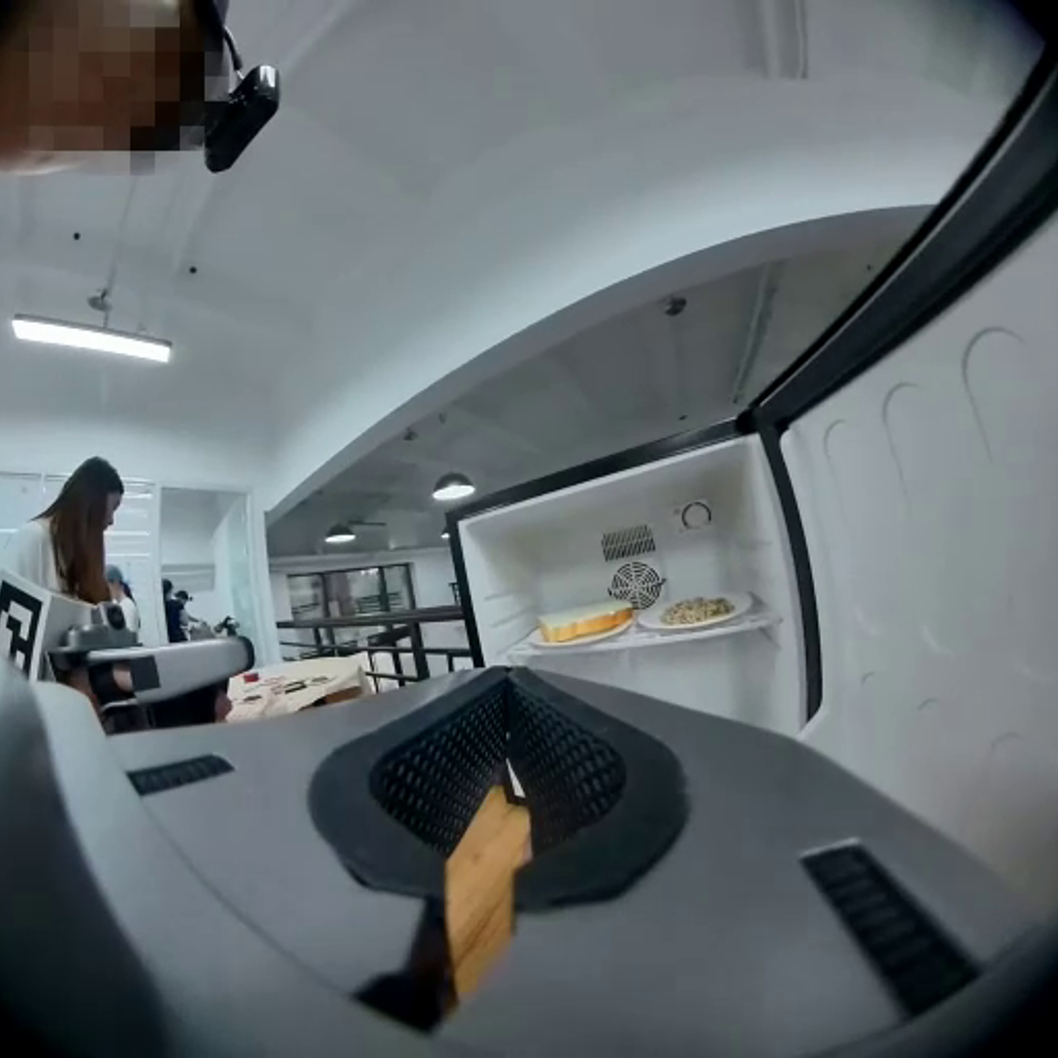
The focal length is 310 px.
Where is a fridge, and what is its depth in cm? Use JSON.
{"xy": [676, 561], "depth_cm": 47.6}
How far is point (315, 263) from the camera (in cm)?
186.3
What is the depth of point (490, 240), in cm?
144.9
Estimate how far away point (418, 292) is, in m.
1.718
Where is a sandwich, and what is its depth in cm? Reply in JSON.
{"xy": [585, 625], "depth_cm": 39.4}
